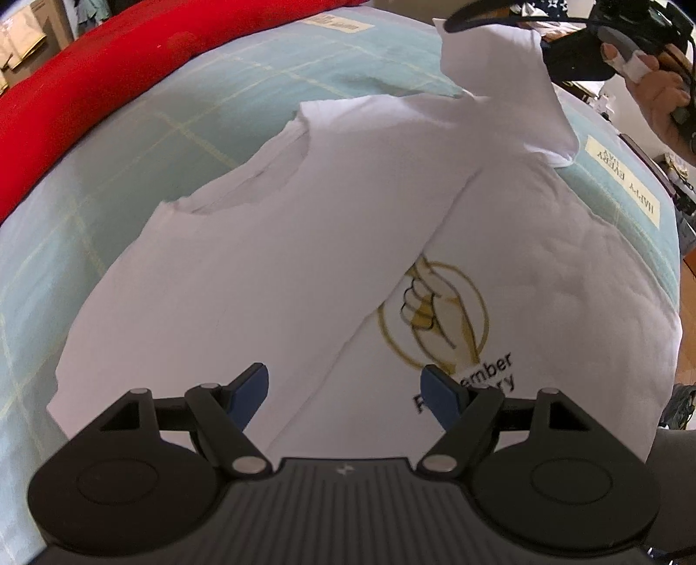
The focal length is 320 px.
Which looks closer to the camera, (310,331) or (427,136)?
(310,331)

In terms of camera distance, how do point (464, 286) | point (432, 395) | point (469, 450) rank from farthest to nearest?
point (464, 286)
point (432, 395)
point (469, 450)

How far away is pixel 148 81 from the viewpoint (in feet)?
1.105

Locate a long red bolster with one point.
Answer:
(87, 74)

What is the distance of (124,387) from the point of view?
6.84 inches

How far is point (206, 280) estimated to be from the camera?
21.0cm

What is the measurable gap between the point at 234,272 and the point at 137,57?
0.399 m

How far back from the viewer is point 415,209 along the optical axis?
237 millimetres

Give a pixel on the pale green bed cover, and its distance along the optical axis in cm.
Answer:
(131, 142), 29.2 cm

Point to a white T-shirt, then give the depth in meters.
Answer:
[277, 269], 0.214 meters

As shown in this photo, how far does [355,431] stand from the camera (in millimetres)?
175

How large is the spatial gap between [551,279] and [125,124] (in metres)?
0.508

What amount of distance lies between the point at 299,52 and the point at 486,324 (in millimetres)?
446

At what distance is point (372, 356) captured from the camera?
0.633 feet

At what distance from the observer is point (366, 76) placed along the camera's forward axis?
346 mm

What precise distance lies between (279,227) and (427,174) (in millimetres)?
130

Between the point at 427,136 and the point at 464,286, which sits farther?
the point at 427,136

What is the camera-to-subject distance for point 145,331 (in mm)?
192

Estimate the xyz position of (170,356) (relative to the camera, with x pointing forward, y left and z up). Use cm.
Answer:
(18.6, 11.4, -4.1)

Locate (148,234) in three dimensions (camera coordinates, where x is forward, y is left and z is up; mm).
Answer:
(226, 160, 48)
